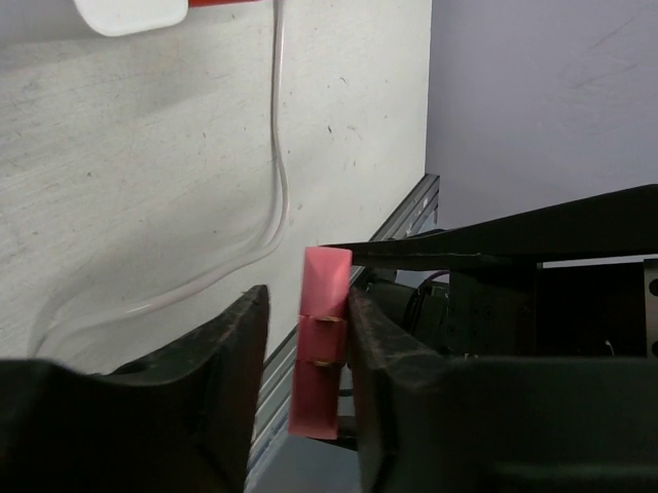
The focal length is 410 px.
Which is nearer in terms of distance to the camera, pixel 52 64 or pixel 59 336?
pixel 52 64

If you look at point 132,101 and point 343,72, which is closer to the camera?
point 132,101

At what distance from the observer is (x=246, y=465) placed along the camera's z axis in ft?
0.37

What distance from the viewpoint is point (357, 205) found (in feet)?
1.41

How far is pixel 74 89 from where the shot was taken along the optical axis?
0.16 meters

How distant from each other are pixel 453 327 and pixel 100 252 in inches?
6.82

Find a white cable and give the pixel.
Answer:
[278,155]

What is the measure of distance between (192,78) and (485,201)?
556mm

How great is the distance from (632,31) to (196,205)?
1.750ft

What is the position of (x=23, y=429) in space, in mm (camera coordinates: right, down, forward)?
(-26, 16, 35)

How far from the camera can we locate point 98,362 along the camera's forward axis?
200 mm

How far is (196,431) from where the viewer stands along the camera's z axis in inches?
2.72

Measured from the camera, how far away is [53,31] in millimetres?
93

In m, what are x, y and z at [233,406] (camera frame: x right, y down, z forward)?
(-0.021, 0.037, 0.096)

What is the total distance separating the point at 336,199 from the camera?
38.7cm

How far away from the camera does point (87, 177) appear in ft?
0.58

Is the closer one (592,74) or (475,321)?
(475,321)

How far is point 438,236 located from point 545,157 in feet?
1.70
